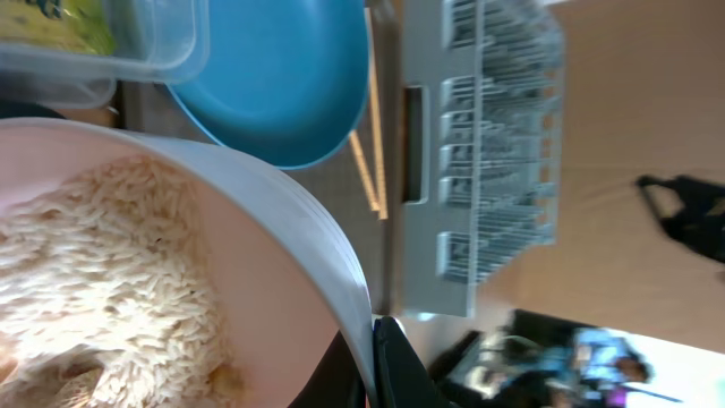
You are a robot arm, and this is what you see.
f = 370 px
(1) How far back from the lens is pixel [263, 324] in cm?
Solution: roughly 12.3 cm
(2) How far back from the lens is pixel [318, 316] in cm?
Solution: roughly 11.5 cm
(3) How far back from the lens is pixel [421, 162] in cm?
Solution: roughly 47.7 cm
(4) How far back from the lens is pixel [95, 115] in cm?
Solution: roughly 21.6 cm
